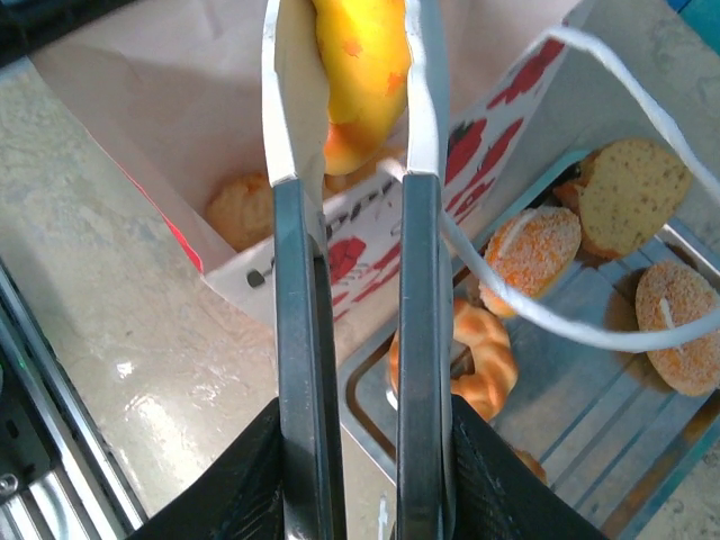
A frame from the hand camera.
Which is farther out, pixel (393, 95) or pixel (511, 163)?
pixel (511, 163)
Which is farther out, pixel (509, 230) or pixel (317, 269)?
pixel (509, 230)
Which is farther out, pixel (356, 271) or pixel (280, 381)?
pixel (356, 271)
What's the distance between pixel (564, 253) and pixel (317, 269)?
313 mm
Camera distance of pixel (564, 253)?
354 mm
